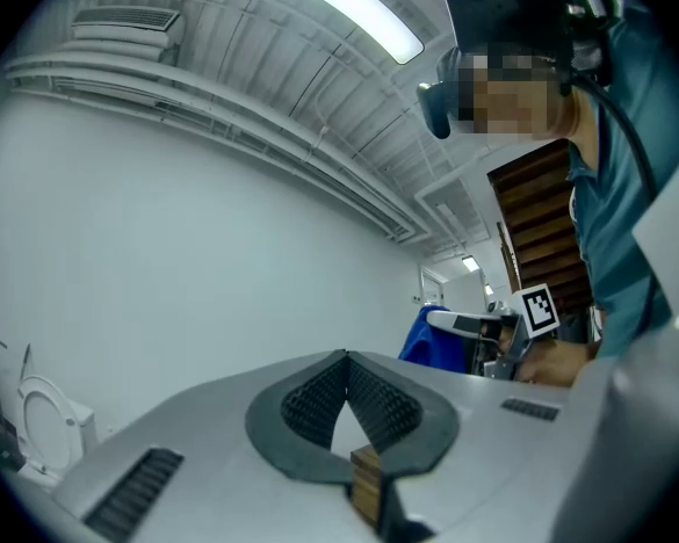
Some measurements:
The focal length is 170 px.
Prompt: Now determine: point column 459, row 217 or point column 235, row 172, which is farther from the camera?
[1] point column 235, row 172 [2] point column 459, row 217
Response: [2] point column 459, row 217

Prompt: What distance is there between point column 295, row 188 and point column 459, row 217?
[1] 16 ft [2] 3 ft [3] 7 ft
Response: [3] 7 ft

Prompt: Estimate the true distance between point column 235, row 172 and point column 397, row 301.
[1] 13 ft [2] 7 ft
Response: [2] 7 ft

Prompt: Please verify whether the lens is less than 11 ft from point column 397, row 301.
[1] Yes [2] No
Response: [1] Yes

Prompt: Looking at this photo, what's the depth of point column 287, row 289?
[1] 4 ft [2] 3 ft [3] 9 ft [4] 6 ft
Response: [1] 4 ft

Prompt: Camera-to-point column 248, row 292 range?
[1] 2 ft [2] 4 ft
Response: [2] 4 ft

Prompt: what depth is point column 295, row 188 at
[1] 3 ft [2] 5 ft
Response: [2] 5 ft

